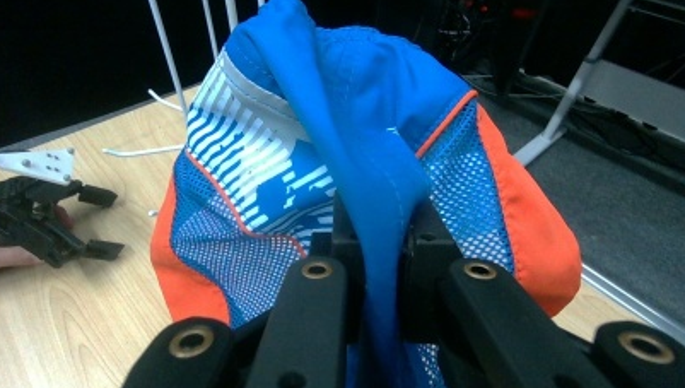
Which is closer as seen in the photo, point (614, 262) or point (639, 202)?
point (614, 262)

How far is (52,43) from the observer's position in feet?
4.382

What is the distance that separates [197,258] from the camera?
13.9cm

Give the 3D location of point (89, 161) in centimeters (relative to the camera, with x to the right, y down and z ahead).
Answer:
(-39.0, -5.0, 56.5)

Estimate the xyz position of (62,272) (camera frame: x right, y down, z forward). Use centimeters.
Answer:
(-33.2, 9.3, 43.3)

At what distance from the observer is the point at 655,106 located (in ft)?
4.497

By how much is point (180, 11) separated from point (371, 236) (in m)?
1.748

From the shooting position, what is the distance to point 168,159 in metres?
0.577

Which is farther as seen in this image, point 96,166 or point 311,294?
point 96,166

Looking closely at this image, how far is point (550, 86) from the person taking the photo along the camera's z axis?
2039 mm

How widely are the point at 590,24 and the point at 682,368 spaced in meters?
2.260

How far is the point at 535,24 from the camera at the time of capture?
148.1cm

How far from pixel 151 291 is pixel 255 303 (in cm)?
35.5

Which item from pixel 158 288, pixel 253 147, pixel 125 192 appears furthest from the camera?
pixel 125 192

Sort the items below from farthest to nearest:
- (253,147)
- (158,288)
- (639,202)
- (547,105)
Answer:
(547,105) > (639,202) > (158,288) > (253,147)

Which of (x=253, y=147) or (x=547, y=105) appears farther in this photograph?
(x=547, y=105)

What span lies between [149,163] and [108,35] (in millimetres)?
1213

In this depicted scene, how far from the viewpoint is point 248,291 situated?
0.440 feet

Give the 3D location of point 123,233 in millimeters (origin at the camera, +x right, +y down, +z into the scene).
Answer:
(-285, 51, 479)

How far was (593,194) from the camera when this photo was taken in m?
1.493

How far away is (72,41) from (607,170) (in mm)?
2219

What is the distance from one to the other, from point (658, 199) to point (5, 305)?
1.976m

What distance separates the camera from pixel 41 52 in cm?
133.1
